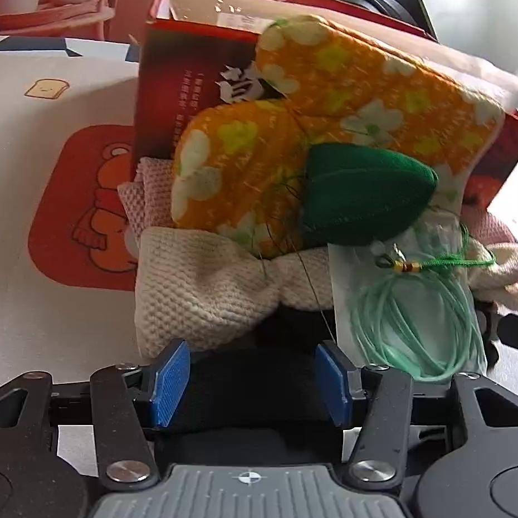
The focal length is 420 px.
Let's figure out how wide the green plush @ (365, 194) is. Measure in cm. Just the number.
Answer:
7.1
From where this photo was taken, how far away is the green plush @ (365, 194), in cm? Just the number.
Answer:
21.1
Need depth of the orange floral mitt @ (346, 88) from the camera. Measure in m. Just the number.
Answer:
0.215
